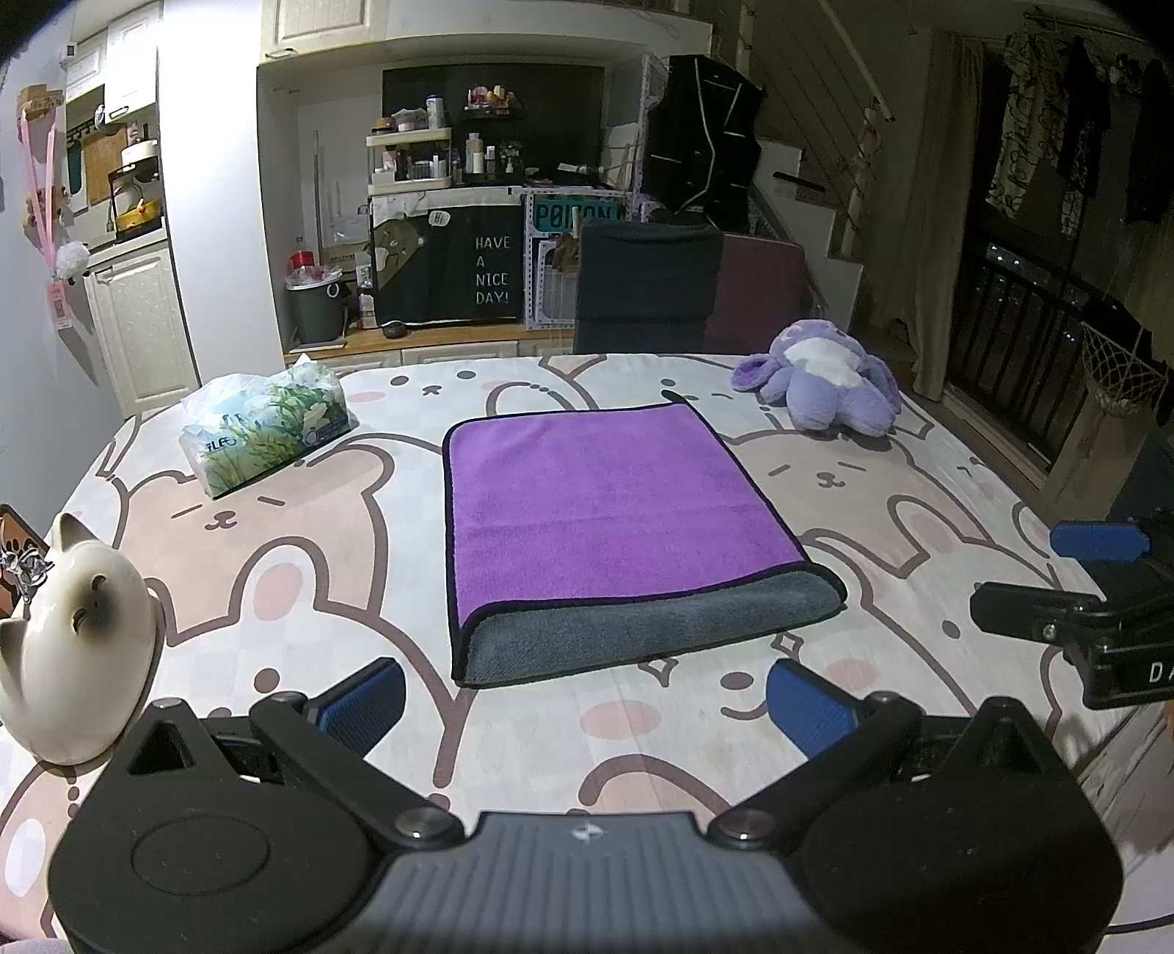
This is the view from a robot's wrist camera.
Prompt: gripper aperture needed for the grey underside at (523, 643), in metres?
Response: 0.040m, roughly.

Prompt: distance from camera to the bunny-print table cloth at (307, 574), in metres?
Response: I'd estimate 0.400m.

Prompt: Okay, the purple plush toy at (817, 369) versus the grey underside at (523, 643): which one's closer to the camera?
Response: It's the grey underside.

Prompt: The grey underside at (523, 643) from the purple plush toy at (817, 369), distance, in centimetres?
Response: Around 51.2cm.

